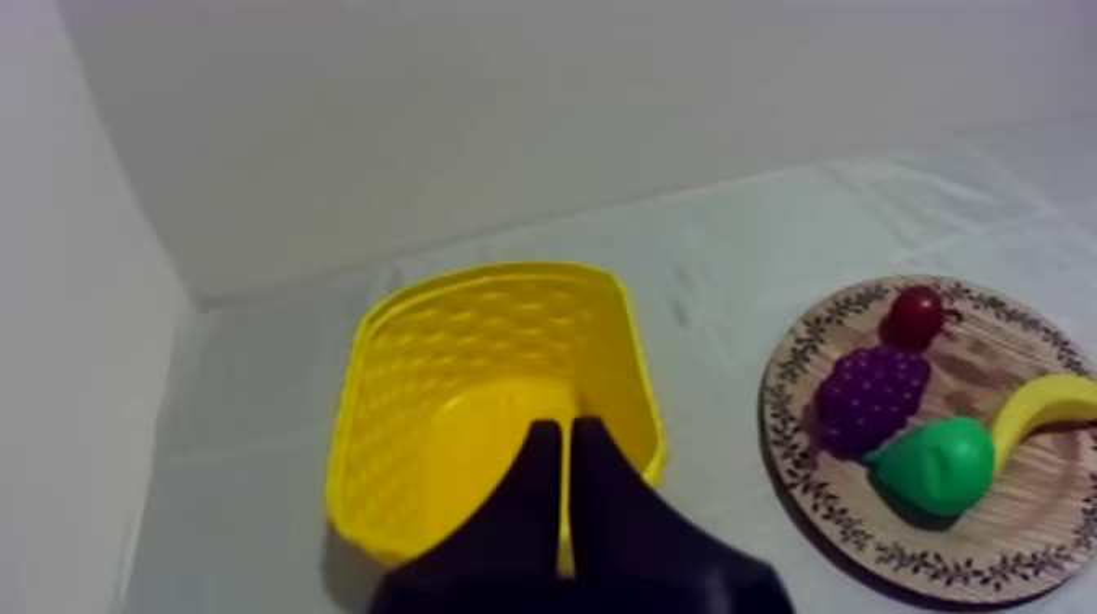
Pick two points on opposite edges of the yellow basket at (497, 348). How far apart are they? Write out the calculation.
Real span ≈ 19.8 cm
Edge pixels: (333, 447), (640, 351)
Span in pixels = √((640 - 333)² + (447 - 351)²) = 322 px
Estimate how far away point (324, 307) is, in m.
0.65
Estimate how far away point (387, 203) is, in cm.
66.7
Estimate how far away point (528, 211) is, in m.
0.71
